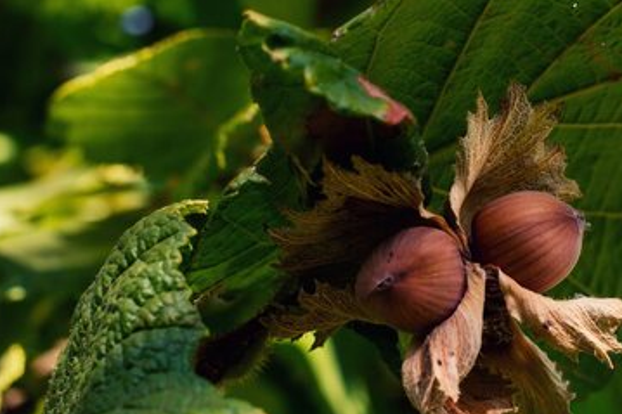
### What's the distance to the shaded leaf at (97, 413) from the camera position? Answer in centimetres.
In camera coordinates, the shaded leaf at (97, 413) has a depth of 31.2 centimetres.

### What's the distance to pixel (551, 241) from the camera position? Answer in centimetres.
In camera coordinates, pixel (551, 241) has a depth of 32.9 centimetres.

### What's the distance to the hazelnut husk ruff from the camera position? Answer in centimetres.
In camera coordinates, the hazelnut husk ruff has a depth of 32.0 centimetres.

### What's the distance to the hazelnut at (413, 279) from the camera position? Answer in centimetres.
In camera coordinates, the hazelnut at (413, 279) has a depth of 31.5 centimetres.

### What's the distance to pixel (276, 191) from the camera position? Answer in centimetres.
In camera coordinates, pixel (276, 191) has a depth of 33.5 centimetres.

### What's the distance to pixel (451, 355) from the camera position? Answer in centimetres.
In camera coordinates, pixel (451, 355) has a depth of 31.2 centimetres.

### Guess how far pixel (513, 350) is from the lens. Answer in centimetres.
From the viewpoint of this photo, pixel (513, 350) is 33.0 centimetres away.

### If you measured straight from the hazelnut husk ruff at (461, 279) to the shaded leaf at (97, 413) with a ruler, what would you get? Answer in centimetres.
The real-world distance between the hazelnut husk ruff at (461, 279) and the shaded leaf at (97, 413) is approximately 6.0 centimetres.

